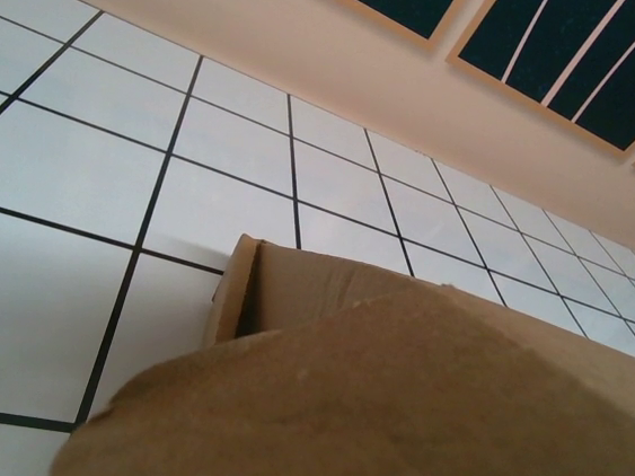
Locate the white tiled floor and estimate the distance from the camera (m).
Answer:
(89,158), 0.273 m

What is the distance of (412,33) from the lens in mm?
508

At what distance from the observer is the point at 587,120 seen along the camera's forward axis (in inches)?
23.55

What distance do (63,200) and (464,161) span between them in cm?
51.9

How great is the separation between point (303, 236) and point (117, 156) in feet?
0.44

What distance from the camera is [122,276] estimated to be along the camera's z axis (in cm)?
22.3

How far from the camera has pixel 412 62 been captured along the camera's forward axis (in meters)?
0.53

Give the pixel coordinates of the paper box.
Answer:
(405, 419)

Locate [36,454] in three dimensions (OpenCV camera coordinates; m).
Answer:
(-0.098, 0.076, 0.153)

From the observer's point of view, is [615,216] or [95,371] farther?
[615,216]

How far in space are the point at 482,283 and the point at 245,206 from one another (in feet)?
0.73

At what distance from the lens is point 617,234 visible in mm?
740

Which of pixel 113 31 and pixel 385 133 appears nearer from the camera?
pixel 113 31

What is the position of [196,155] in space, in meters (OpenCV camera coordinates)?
(-0.090, -0.061, 0.330)

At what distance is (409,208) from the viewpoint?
0.43 metres

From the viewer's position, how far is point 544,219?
24.03 inches

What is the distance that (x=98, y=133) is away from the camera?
294 mm

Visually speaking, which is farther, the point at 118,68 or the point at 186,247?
the point at 118,68

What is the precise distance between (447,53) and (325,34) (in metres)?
0.15
